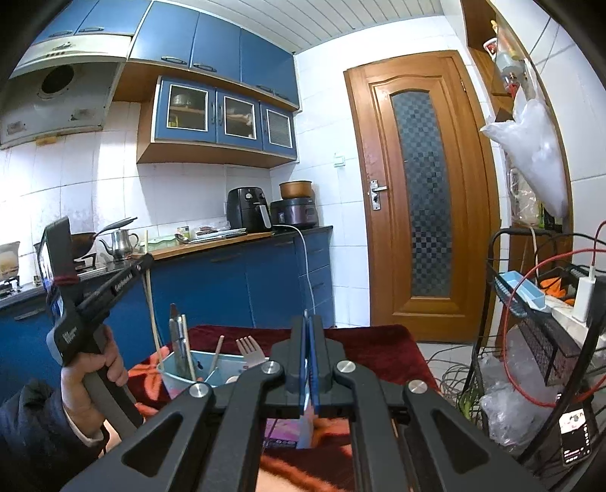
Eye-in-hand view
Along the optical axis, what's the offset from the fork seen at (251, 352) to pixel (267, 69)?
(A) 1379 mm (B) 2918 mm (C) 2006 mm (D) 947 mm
D
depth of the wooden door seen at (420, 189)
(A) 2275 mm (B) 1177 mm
B
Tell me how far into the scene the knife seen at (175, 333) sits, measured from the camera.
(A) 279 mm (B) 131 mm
A
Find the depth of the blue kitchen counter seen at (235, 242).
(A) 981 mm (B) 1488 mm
A
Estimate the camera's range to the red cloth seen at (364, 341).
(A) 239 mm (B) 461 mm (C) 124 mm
B
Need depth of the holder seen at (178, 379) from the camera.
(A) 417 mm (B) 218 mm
B
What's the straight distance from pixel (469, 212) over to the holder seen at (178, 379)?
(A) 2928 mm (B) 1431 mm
B
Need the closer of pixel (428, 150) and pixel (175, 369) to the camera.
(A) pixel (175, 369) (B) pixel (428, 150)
A
